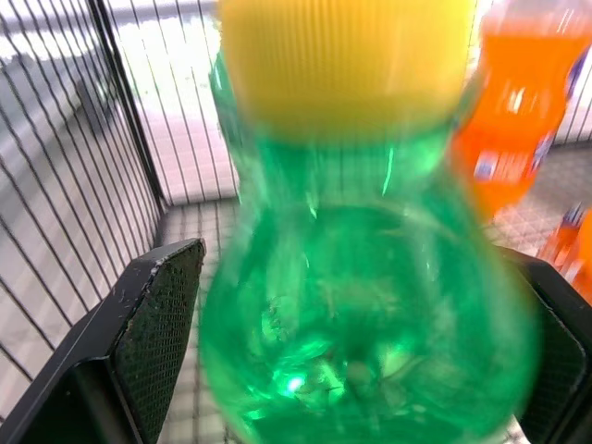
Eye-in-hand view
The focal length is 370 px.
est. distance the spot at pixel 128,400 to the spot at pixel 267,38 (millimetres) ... 67
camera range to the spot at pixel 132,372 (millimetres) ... 63
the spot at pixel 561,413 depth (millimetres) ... 64
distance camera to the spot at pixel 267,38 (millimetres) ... 63
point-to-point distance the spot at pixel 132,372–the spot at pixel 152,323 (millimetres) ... 10
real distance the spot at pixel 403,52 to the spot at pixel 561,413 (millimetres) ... 68
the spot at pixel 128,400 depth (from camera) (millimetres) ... 62
